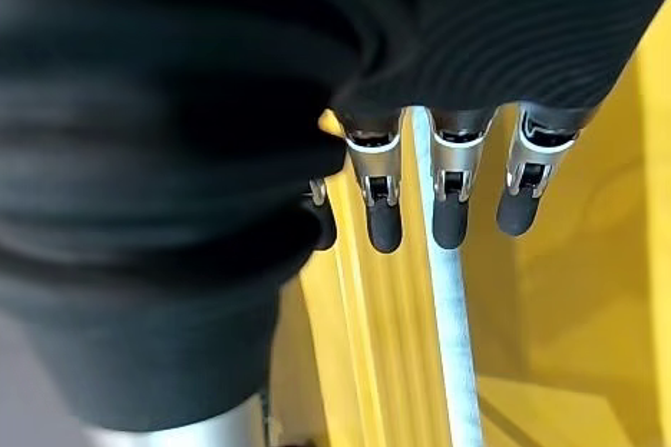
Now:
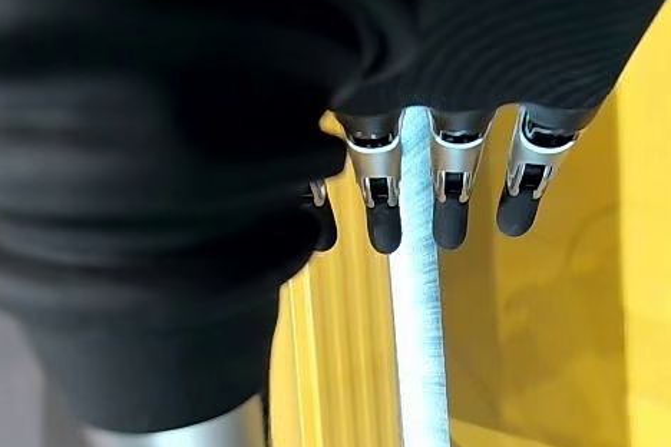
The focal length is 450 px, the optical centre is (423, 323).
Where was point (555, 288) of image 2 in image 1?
[577, 235]
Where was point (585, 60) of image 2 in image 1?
on the gripper
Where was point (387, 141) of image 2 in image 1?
on the gripper
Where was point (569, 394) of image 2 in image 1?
[595, 340]
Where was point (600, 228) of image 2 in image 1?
[621, 169]
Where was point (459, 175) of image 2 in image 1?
on the gripper
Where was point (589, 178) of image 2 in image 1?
[608, 117]
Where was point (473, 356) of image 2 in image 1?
[496, 310]
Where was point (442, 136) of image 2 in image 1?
on the gripper
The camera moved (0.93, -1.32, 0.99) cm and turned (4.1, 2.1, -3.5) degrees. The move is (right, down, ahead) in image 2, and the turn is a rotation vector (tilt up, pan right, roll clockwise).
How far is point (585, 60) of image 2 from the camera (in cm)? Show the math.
Match in image 1: it moves with the camera, so can't triangulate
Estimated depth ≈ 7.3 cm
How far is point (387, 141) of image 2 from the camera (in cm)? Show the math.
Match in image 1: it moves with the camera, so can't triangulate
Estimated depth ≈ 13.3 cm
